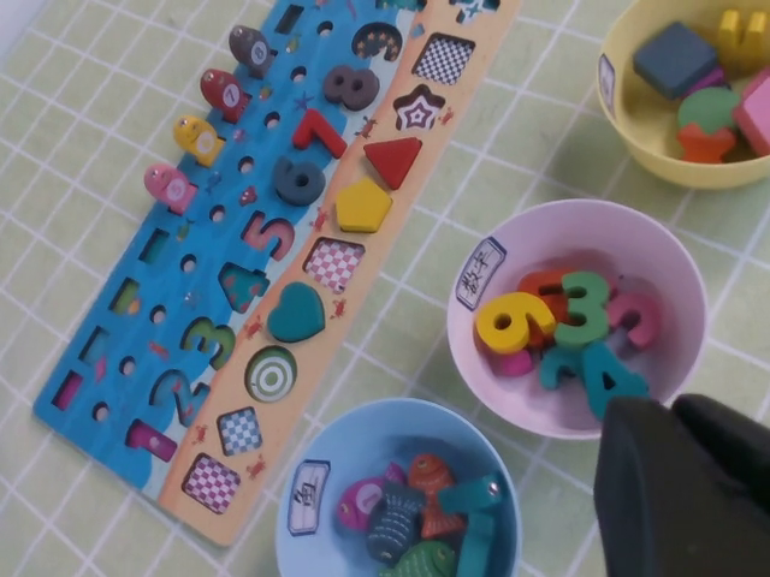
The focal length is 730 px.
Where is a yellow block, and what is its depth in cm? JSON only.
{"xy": [365, 203], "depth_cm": 44.9}
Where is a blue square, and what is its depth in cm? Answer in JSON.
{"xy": [677, 57], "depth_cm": 39.6}
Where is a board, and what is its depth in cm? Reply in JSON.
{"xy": [183, 384], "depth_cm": 46.2}
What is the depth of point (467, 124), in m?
0.456
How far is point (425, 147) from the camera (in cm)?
45.9
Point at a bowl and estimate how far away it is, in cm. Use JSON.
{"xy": [599, 237], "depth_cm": 37.5}
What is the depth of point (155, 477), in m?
0.444
